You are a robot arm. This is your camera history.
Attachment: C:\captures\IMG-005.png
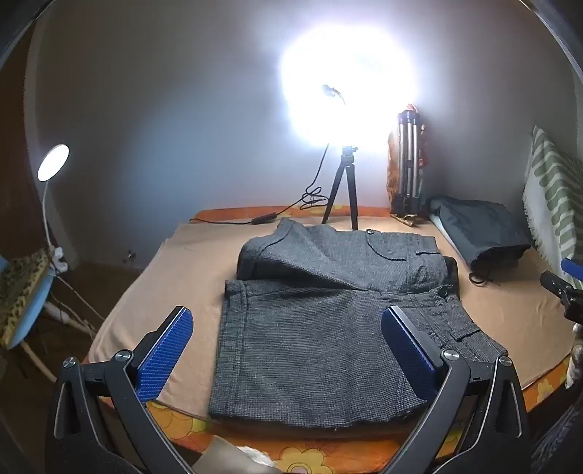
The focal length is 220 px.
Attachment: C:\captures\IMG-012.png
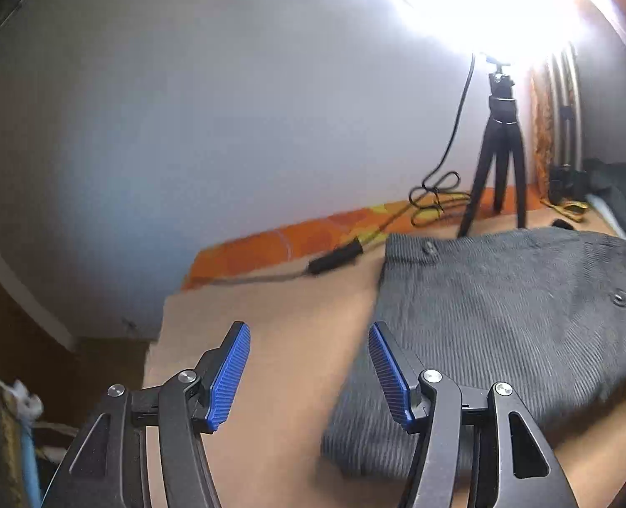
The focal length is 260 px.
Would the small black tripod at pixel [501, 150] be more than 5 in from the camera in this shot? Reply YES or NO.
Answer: YES.
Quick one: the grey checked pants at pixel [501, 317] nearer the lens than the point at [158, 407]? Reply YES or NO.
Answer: NO.
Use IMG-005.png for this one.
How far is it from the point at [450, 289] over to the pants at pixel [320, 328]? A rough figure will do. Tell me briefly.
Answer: Looks like 9 in.
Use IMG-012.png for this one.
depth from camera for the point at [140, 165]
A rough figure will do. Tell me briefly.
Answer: Roughly 12 in.
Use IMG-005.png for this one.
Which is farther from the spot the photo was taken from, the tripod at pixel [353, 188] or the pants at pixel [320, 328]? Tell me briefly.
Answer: The tripod is the more distant one.
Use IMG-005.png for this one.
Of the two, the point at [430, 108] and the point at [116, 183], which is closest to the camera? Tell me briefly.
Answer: The closer one is the point at [430, 108].
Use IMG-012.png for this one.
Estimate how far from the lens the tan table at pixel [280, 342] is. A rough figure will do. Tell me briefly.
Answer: Around 9 in.
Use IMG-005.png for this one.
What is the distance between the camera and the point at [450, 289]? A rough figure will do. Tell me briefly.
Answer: It's 11 in away.
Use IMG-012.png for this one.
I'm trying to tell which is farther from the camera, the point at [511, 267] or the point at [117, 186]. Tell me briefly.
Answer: The point at [117, 186] is the more distant one.
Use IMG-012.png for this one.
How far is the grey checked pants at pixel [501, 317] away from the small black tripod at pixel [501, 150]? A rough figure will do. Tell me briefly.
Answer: 7 in
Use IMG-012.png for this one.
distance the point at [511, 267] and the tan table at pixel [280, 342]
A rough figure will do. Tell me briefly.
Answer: Straight line: 10 in.
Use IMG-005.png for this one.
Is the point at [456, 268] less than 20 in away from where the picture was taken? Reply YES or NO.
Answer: YES.
